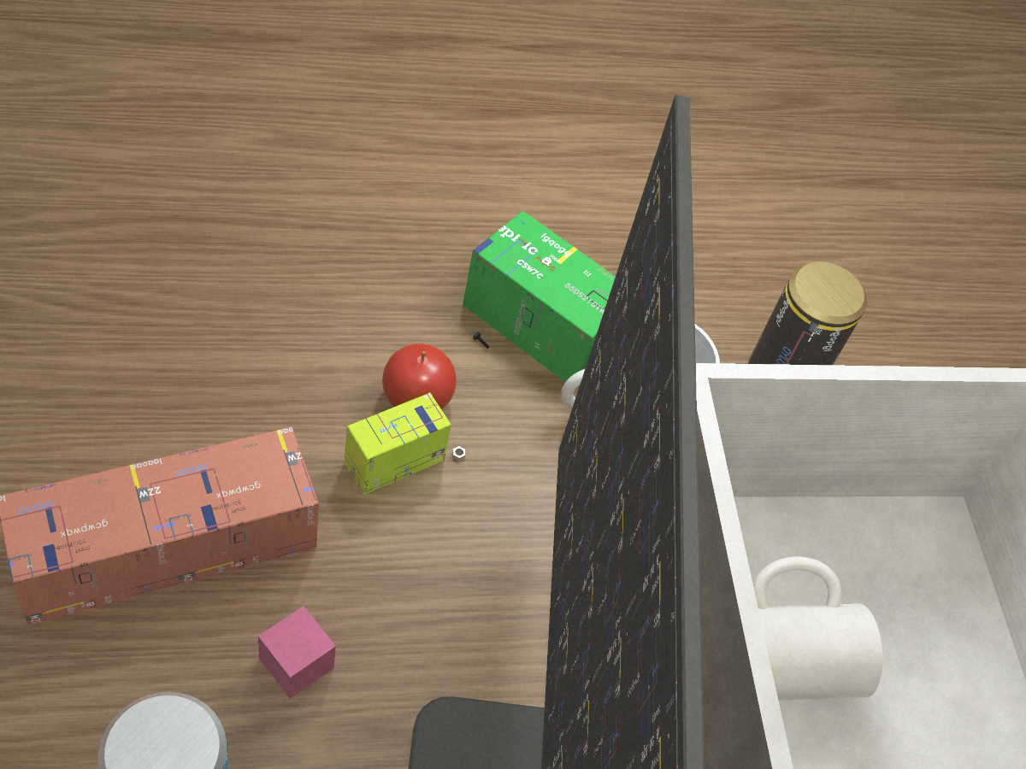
is the camera less than 2m away from the surface at [205, 86]
Yes

Is the surface at [123, 490] less than 0.38m out from the lens?
No

Distance of the can at [811, 317] from the lens? Tell me briefly.
1.026m from the camera.

Is the surface at [82, 363] in excess of 0.7m from the lens?
Yes

what depth is the box at [396, 443] at
Answer in a sentence.
Its depth is about 0.973m.

What margin of depth does the surface at [580, 38] have over the surface at [307, 244]? Answer in a sentence.
The surface at [580, 38] is farther by 0.226m.

Which is the closer of the two, the mug at [819, 640] or the surface at [100, 146]? Tell me briefly.
Looks like the mug at [819, 640].

Can you tell how far the surface at [274, 710] is from the camera? Tell me briefly.
Estimated at 0.893m.

